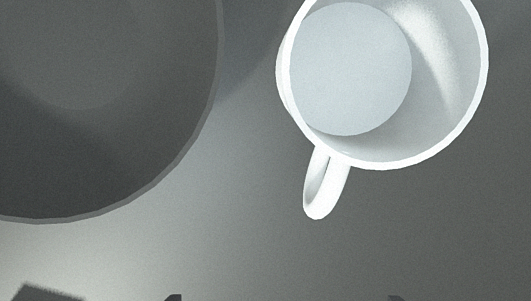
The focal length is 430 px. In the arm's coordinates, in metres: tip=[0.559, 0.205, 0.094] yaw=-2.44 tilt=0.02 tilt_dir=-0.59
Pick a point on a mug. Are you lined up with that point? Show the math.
Mug: pixel (379, 84)
Going straight down, the gripper lands at: (275, 206)
Offset right in the image ≈ 0.060 m
Offset up in the image ≈ 0.077 m
Image right, in the arm's axes = (cos(yaw), sin(yaw)) = (cos(-2.44), sin(-2.44)) = (-0.764, -0.645)
Image up, in the arm's axes = (-sin(yaw), cos(yaw)) = (0.645, -0.764)
Move = offset right × image right + offset up × image up = 0.060 × (-0.764, -0.645) + 0.077 × (0.645, -0.764) = (0.004, -0.098) m
Target = tip + move = (0.559, 0.205) + (0.004, -0.098) = (0.563, 0.107) m
Length of the move = √(0.004² + (-0.098)²) = 0.098 m
Lined up (within 0.02 m)? 0.098 ≥ 0.02, so no
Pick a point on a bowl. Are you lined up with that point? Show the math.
Bowl: pixel (100, 100)
Going straight down, the gripper lands at: (275, 206)
Offset right in the image ≈ -0.106 m
Offset up in the image ≈ 0.066 m
Image right, in the arm's axes = (cos(yaw), sin(yaw)) = (cos(-2.44), sin(-2.44)) = (-0.764, -0.645)
Image up, in the arm's axes = (-sin(yaw), cos(yaw)) = (0.645, -0.764)
Move = offset right × image right + offset up × image up = -0.106 × (-0.764, -0.645) + 0.066 × (0.645, -0.764) = (0.124, 0.018) m
Target = tip + move = (0.559, 0.205) + (0.124, 0.018) = (0.683, 0.223) m
Length of the move = √(0.124² + 0.018²) = 0.125 m
Lined up (within 0.02 m)? 0.125 ≥ 0.02, so no
